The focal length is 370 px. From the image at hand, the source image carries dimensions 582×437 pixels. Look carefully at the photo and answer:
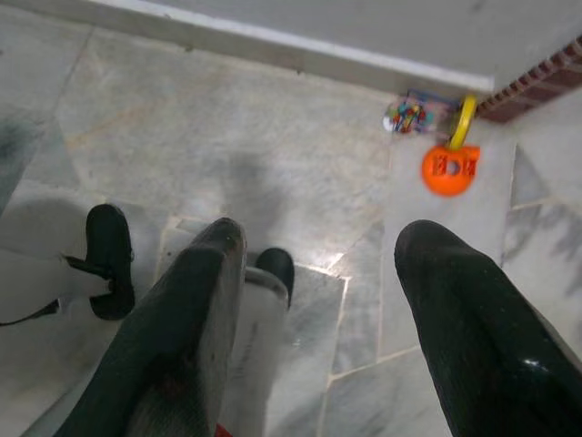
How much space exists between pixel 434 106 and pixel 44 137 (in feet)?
2.240

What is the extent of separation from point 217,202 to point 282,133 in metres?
0.164

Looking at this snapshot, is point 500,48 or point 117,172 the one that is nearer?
point 500,48

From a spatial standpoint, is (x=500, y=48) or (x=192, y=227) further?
(x=192, y=227)

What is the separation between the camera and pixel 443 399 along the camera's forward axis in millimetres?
75

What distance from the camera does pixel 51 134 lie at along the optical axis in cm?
65.1

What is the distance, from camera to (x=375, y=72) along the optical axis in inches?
22.56

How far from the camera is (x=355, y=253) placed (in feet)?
2.056

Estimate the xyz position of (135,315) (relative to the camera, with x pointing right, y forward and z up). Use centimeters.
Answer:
(-2.6, 6.2, -1.7)

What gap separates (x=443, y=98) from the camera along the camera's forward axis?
59.9cm

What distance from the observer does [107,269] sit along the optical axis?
607mm

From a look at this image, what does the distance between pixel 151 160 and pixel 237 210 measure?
17.6 cm

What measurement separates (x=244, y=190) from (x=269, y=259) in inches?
5.02

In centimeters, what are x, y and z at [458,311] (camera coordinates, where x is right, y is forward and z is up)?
(3.1, 6.6, -1.7)

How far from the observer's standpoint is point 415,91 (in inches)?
23.68

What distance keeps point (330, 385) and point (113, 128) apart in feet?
1.910

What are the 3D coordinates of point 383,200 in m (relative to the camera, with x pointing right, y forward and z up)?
(0.162, 0.629, 0.025)

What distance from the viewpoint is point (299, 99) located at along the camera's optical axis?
640 mm

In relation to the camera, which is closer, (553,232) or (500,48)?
(500,48)

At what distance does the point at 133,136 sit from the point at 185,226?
0.186 meters

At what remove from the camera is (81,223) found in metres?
0.643
